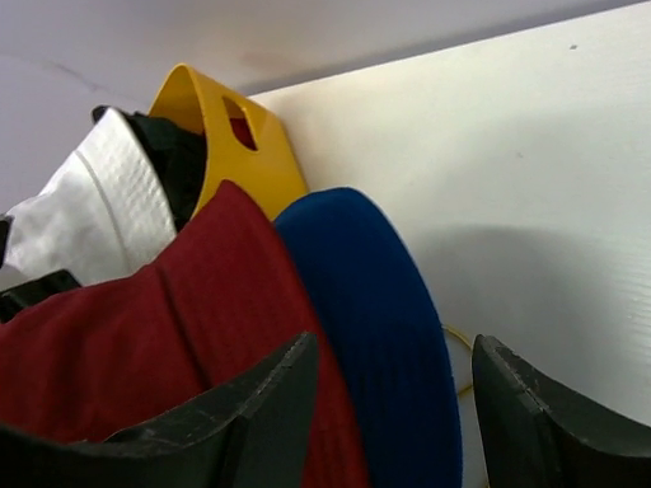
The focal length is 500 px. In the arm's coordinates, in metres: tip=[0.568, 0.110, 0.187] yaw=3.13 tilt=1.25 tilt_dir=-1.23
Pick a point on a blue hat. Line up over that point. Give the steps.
Blue hat: at (360, 273)
Spot straight below the gripper: (622, 358)
Gap right in the image ≈ -0.050 m
Gap up in the image ≈ 0.032 m
Image right, in the arm's axes = (cos(yaw), sin(yaw)) = (cos(3.13), sin(3.13)) = (-1.000, 0.012)
Image up, in the arm's axes = (-sin(yaw), cos(yaw)) = (-0.012, -1.000)
Move = gap right × image right + gap up × image up = -0.050 × (-1.000, 0.012) + 0.032 × (-0.012, -1.000) = (0.050, -0.033) m
New position = tip + move = (0.568, 0.110) + (0.050, -0.033) = (0.618, 0.077) m
Distance to move = √(0.050² + (-0.033)²) = 0.060 m
Lined up before the move (within 0.02 m)? 0.060 ≥ 0.02, so no
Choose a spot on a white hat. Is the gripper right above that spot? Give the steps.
White hat: at (97, 223)
Spot straight below the gripper: (622, 358)
Gap right in the image ≈ -0.367 m
Gap up in the image ≈ 0.123 m
Image right, in the arm's axes = (cos(yaw), sin(yaw)) = (cos(3.13), sin(3.13)) = (-1.000, 0.012)
Image up, in the arm's axes = (-sin(yaw), cos(yaw)) = (-0.012, -1.000)
Move = gap right × image right + gap up × image up = -0.367 × (-1.000, 0.012) + 0.123 × (-0.012, -1.000) = (0.366, -0.127) m
New position = tip + move = (0.568, 0.110) + (0.366, -0.127) = (0.934, -0.017) m
Distance to move = √(0.366² + (-0.127)²) = 0.387 m
Lined up (within 0.02 m)? 0.387 ≥ 0.02, so no
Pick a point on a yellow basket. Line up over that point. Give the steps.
Yellow basket: at (275, 183)
Spot straight below the gripper: (622, 358)
Gap right in the image ≈ -0.282 m
Gap up in the image ≈ 0.171 m
Image right, in the arm's axes = (cos(yaw), sin(yaw)) = (cos(3.13), sin(3.13)) = (-1.000, 0.012)
Image up, in the arm's axes = (-sin(yaw), cos(yaw)) = (-0.012, -1.000)
Move = gap right × image right + gap up × image up = -0.282 × (-1.000, 0.012) + 0.171 × (-0.012, -1.000) = (0.280, -0.174) m
New position = tip + move = (0.568, 0.110) + (0.280, -0.174) = (0.848, -0.064) m
Distance to move = √(0.280² + (-0.174)²) = 0.330 m
Lined up before the move (within 0.02 m)? 0.330 ≥ 0.02, so no
